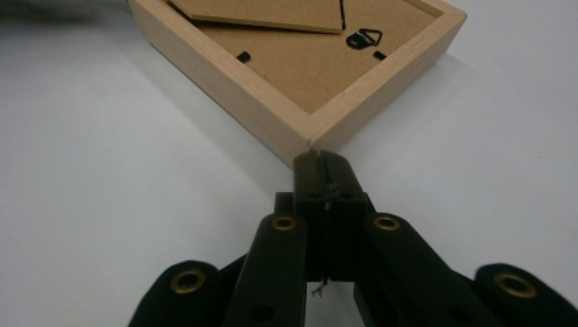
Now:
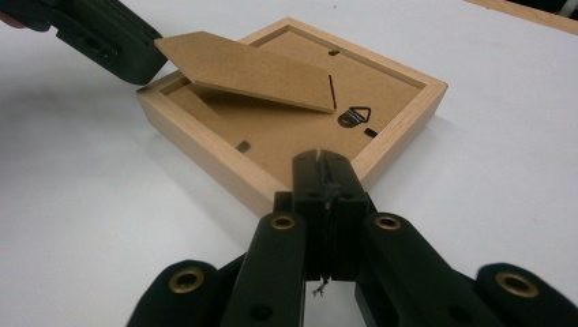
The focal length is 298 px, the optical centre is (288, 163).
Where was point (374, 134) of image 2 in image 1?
[383, 57]
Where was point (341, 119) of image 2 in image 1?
[349, 40]
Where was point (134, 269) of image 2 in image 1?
[123, 180]
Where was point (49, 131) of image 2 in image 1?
[25, 37]
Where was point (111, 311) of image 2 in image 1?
[98, 218]
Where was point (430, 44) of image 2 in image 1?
out of view
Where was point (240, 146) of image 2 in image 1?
[241, 56]
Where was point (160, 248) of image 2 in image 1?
[150, 162]
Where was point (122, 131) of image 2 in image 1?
[109, 44]
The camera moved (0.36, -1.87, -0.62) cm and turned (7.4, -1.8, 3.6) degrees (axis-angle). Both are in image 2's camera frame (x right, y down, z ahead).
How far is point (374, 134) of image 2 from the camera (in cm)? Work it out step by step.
Match in image 1: (383, 57)
Lens distortion: small
With the camera's turn undone = (383, 57) rotated by (-7.4, 1.8, -3.6) degrees = (384, 92)
Shift in y = 92 - 134 = -42 px
Pixels from centre = 92 - 163 = -71 px
Depth = (focal length · move down - pixels from centre · move ahead) / shift = (298 · (-1.87) - (-71) · (-0.62)) / (-42) = (-557.26 - 44.02) / (-42) = -601.28 / (-42) = 14.3 cm
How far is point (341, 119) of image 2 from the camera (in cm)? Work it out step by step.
Match in image 1: (349, 40)
Lens distortion: small
With the camera's turn undone = (349, 40) rotated by (-7.4, 1.8, -3.6) degrees = (350, 79)
Shift in y = 79 - 119 = -40 px
Pixels from centre = 79 - 163 = -84 px
Depth = (focal length · move down - pixels from centre · move ahead) / shift = (298 · (-1.87) - (-84) · (-0.62)) / (-40) = (-557.26 - 52.08) / (-40) = -609.34 / (-40) = 15.2 cm
